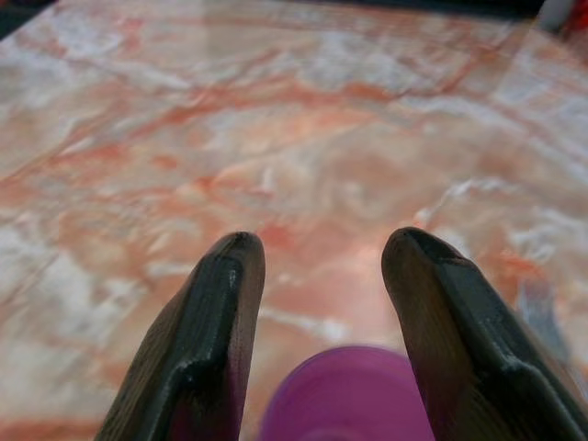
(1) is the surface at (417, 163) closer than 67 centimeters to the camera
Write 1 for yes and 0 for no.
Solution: 1
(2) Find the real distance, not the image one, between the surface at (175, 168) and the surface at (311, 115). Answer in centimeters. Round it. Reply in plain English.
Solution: The segment joining the surface at (175, 168) and the surface at (311, 115) has a length of 16 centimeters.
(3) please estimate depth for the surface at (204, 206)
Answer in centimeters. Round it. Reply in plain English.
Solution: The camera is separated from the surface at (204, 206) by 29 centimeters.
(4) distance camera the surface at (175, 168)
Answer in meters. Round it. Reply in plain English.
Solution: Along the camera's viewing axis, the surface at (175, 168) is 0.33 meters out.
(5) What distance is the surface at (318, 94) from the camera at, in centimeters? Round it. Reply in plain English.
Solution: Relative to the camera, the surface at (318, 94) sits at a depth of 44 centimeters.
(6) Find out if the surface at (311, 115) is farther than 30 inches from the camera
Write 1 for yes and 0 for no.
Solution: 0
